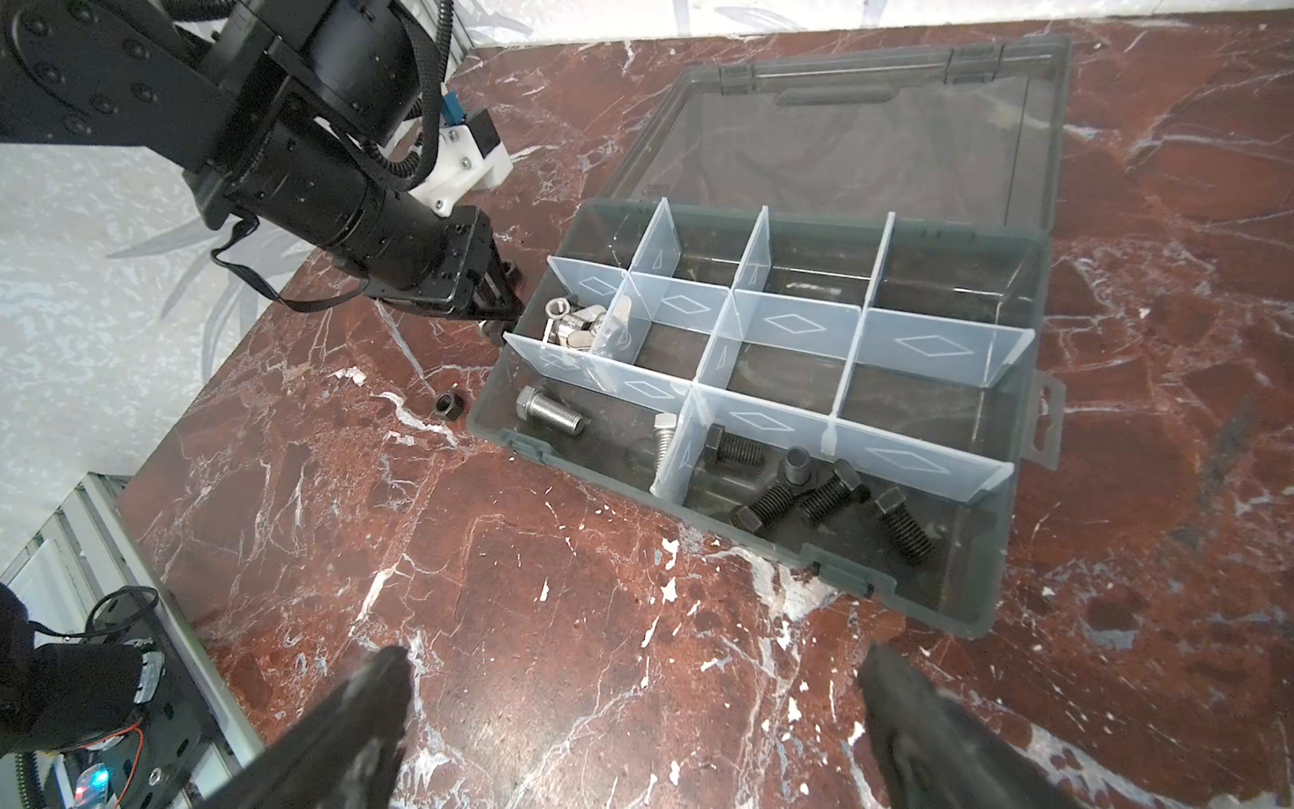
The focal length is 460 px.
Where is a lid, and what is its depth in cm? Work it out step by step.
Pixel: (923, 133)
Endpoints: (659, 109), (1061, 134)
Apparent size = √((1061 − 659)² + (134 − 109)²) = 403 px
Actual size ≈ 31.6 cm
Depth = focal length × actual size / apparent size = 460 × 31.6 / 403 = 36.1 cm
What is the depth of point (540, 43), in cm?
62.2
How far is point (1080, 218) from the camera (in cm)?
28.1
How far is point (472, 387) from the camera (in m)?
0.391
